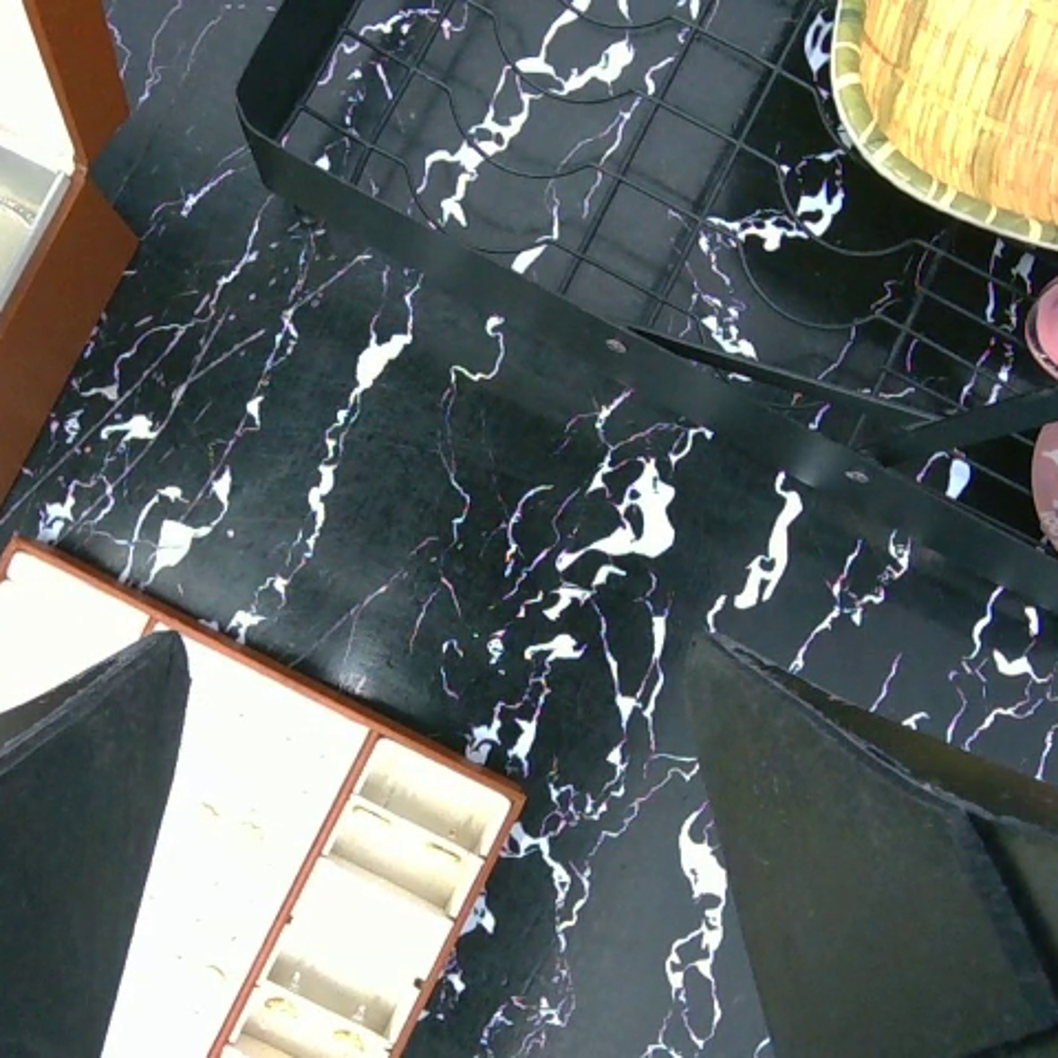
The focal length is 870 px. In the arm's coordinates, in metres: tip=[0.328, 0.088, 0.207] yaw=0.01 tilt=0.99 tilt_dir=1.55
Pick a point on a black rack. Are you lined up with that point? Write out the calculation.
Black rack: pixel (382, 109)
Where the gripper would land if lowered vertically: (420, 644)
Offset right in the picture: about -0.015 m
Offset up in the picture: about 0.221 m
Picture right, in the arm's axes = (cos(yaw), sin(yaw)) = (cos(0.01), sin(0.01)) = (1.000, 0.010)
Picture up, in the arm's axes = (-sin(yaw), cos(yaw)) = (-0.010, 1.000)
Move = offset right * picture right + offset up * picture up = -0.015 * (1.000, 0.010) + 0.221 * (-0.010, 1.000) = (-0.017, 0.221) m
Target = tip + move = (0.328, 0.088) + (-0.017, 0.221) = (0.311, 0.309) m
Length of the move = sqrt((-0.017)^2 + 0.221^2) = 0.222 m
Lined up (within 0.02 m)? 0.222 >= 0.02, so no
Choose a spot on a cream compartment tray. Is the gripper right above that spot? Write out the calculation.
Cream compartment tray: pixel (329, 847)
Where the gripper would land if lowered vertically: (420, 644)
Offset right in the picture: about -0.035 m
Offset up in the picture: about -0.073 m
Picture right, in the arm's axes = (cos(yaw), sin(yaw)) = (cos(0.01), sin(0.01)) = (1.000, 0.010)
Picture up, in the arm's axes = (-sin(yaw), cos(yaw)) = (-0.010, 1.000)
Move = offset right * picture right + offset up * picture up = -0.035 * (1.000, 0.010) + (-0.073) * (-0.010, 1.000) = (-0.034, -0.073) m
Target = tip + move = (0.328, 0.088) + (-0.034, -0.073) = (0.294, 0.015) m
Length of the move = sqrt((-0.034)^2 + (-0.073)^2) = 0.081 m
Lined up (within 0.02 m)? 0.081 >= 0.02, so no
